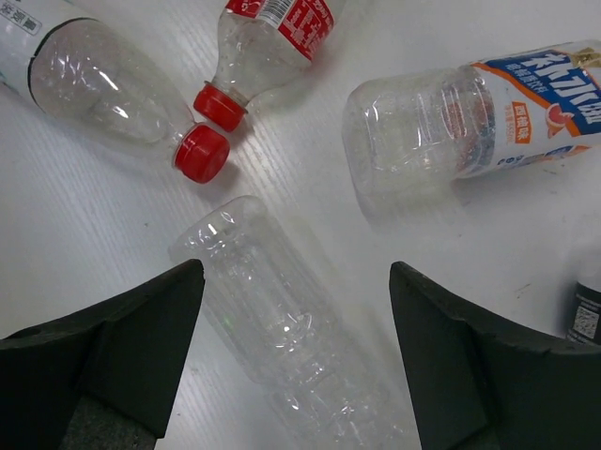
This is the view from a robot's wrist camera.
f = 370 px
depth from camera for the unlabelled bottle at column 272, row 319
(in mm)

About 241 millimetres.

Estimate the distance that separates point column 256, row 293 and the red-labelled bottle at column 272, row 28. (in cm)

About 16.2 centimetres.

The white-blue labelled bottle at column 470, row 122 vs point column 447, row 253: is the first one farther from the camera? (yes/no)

No.

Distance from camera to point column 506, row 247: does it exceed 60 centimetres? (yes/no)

No.

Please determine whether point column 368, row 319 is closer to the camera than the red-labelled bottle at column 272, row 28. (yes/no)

No.

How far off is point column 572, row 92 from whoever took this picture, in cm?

About 19.5 centimetres.

